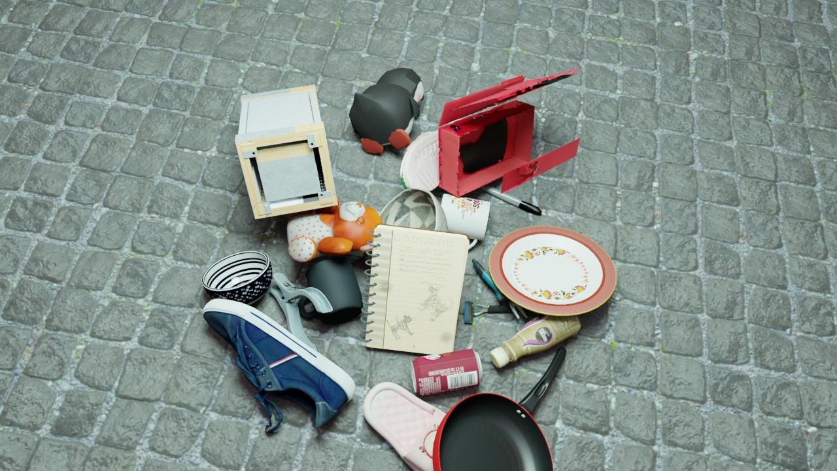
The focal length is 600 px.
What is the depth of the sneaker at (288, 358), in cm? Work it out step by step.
Edge pixels: (205, 305), (351, 399)
Actual size parallel to the image plane ≈ 28.6 cm
Size in the image = √((351 - 205)² + (399 - 305)²) = 174 px
Depth = focal length · actual size / size in the image = 600 · 28.6 / 174 = 98.6 cm
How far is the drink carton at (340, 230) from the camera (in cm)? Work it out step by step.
Edge pixels: (310, 236), (370, 236)
Actual size parallel to the image plane ≈ 11.3 cm
Size in the image = 370 - 310 = 60 px
Depth = focal length · actual size / size in the image = 600 · 11.3 / 60 = 113.0 cm
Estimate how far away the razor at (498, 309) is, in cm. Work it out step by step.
Edge pixels: (463, 313), (535, 313)
Actual size parallel to the image plane ≈ 13.1 cm
Size in the image = 535 - 463 = 72 px
Depth = focal length · actual size / size in the image = 600 · 13.1 / 72 = 109.2 cm
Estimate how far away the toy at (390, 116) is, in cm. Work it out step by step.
Edge pixels: (396, 68), (396, 149)
Actual size parallel to the image plane ≈ 16.7 cm
Size in the image = 149 - 68 = 81 px
Depth = focal length · actual size / size in the image = 600 · 16.7 / 81 = 123.7 cm
